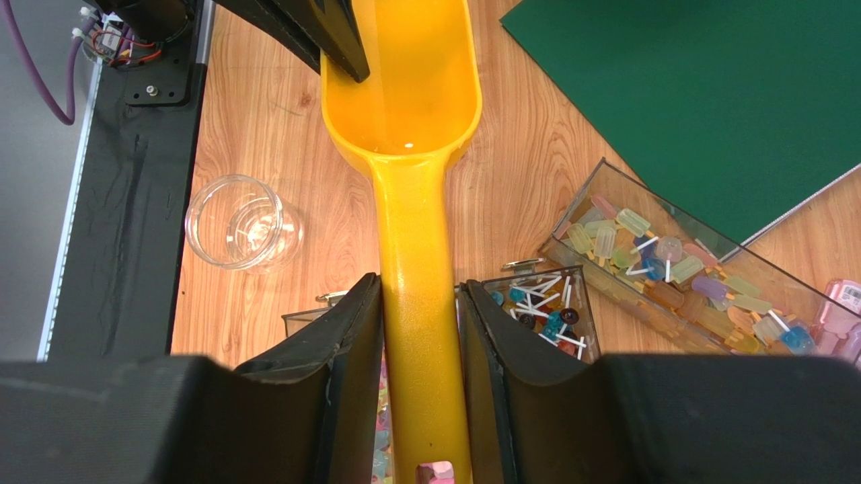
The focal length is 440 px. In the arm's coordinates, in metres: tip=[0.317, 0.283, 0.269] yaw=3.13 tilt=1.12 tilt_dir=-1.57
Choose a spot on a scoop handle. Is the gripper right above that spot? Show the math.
Scoop handle: pixel (422, 347)
Going straight down, the gripper lands at: (423, 290)
Offset right in the picture ≈ 0.001 m
Offset up in the picture ≈ -0.019 m
Picture right, in the arm's axes = (cos(yaw), sin(yaw)) = (cos(3.13), sin(3.13)) = (-1.000, 0.012)
Picture up, in the arm's axes = (-sin(yaw), cos(yaw)) = (-0.012, -1.000)
Move = offset right × picture right + offset up × picture up = 0.001 × (-1.000, 0.012) + (-0.019) × (-0.012, -1.000) = (-0.001, 0.019) m
New position = tip + move = (0.317, 0.283) + (-0.001, 0.019) = (0.316, 0.302) m
Distance to move = √((-0.001)² + 0.019²) = 0.019 m
Lined up (within 0.02 m)? 0.019 < 0.02, so yes
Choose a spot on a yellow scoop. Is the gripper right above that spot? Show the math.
Yellow scoop: pixel (401, 116)
Going straight down, the gripper lands at: (423, 290)
Offset right in the picture ≈ -0.010 m
Offset up in the picture ≈ 0.078 m
Picture right, in the arm's axes = (cos(yaw), sin(yaw)) = (cos(3.13), sin(3.13)) = (-1.000, 0.012)
Picture up, in the arm's axes = (-sin(yaw), cos(yaw)) = (-0.012, -1.000)
Move = offset right × picture right + offset up × picture up = -0.010 × (-1.000, 0.012) + 0.078 × (-0.012, -1.000) = (0.009, -0.078) m
New position = tip + move = (0.317, 0.283) + (0.009, -0.078) = (0.326, 0.205) m
Distance to move = √(0.009² + (-0.078)²) = 0.079 m
Lined up (within 0.02 m)? 0.079 ≥ 0.02, so no
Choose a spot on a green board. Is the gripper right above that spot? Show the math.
Green board: pixel (713, 83)
Going straight down, the gripper lands at: (423, 290)
Offset right in the picture ≈ 0.257 m
Offset up in the picture ≈ 0.216 m
Picture right, in the arm's axes = (cos(yaw), sin(yaw)) = (cos(3.13), sin(3.13)) = (-1.000, 0.012)
Picture up, in the arm's axes = (-sin(yaw), cos(yaw)) = (-0.012, -1.000)
Move = offset right × picture right + offset up × picture up = 0.257 × (-1.000, 0.012) + 0.216 × (-0.012, -1.000) = (-0.260, -0.213) m
New position = tip + move = (0.317, 0.283) + (-0.260, -0.213) = (0.057, 0.070) m
Distance to move = √((-0.260)² + (-0.213)²) = 0.336 m
Lined up (within 0.02 m)? 0.336 ≥ 0.02, so no
